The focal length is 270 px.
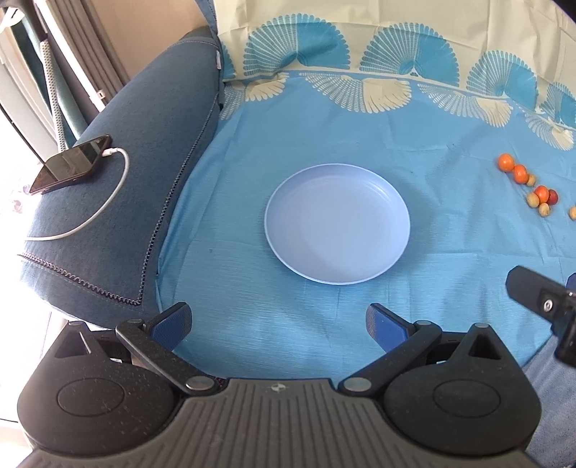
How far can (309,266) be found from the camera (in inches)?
12.82

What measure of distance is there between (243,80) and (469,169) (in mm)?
527

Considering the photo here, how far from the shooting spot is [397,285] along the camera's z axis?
0.304 meters

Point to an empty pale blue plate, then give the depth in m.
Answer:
(337, 223), 0.357 m

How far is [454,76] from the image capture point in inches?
18.64

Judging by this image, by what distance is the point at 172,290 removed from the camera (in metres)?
0.340

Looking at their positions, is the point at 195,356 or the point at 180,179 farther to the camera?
the point at 180,179

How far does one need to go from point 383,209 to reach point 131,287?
1.127ft

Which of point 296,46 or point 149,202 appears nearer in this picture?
point 149,202

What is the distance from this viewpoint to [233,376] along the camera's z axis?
0.277 m

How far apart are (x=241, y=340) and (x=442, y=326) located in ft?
0.793

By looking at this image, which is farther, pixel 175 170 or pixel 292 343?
pixel 175 170

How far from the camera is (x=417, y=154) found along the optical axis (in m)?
0.405

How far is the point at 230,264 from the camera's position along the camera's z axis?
34.7cm

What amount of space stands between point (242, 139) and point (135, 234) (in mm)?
270

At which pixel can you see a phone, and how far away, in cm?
(72, 164), 26.7 cm

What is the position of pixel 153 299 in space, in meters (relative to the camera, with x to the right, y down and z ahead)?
(-0.165, 0.076, 0.316)

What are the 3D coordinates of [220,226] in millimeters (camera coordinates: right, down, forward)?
(-87, -21, 381)

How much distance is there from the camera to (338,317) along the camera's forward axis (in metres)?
0.296
